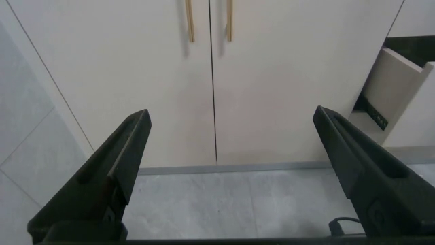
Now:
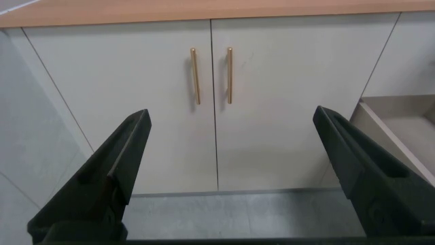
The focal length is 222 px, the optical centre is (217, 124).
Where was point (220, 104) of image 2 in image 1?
[218, 47]
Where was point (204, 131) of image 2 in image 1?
[199, 83]
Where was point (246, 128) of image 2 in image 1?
[249, 80]
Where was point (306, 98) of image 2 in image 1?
[320, 39]
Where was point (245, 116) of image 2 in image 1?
[248, 64]
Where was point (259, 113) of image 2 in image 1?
[265, 61]
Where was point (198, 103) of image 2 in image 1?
[192, 41]
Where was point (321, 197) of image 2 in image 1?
[331, 174]
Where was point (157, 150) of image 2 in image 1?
hidden
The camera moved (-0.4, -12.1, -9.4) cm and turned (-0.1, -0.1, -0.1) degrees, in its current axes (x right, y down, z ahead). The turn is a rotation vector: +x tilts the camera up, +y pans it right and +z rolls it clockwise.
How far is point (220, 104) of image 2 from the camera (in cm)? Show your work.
In image 1: (218, 47)
Lens distortion: small
Corrected for the turn = (218, 47) rotated by (0.1, 0.1, 0.1) degrees = (219, 47)
Disparity in y = 47 - 104 = -57 px
Pixels from centre = 47 - 124 = -77 px
Depth = (focal length × move down - pixels from centre × move ahead) / disparity = (222 × (-12.1) - (-77) × (-9.4)) / (-57) = (-2686.2 - 723.8) / (-57) = -3410 / (-57) = 59.8 cm
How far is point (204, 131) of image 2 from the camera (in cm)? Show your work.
In image 1: (199, 83)
Lens distortion: small
Corrected for the turn = (199, 83) rotated by (0.1, 0.1, 0.1) degrees = (199, 83)
Disparity in y = 83 - 131 = -48 px
Pixels from centre = 83 - 124 = -41 px
Depth = (focal length × move down - pixels from centre × move ahead) / disparity = (222 × (-12.1) - (-41) × (-9.4)) / (-48) = (-2686.2 - 385.4) / (-48) = -3071.6 / (-48) = 64.0 cm
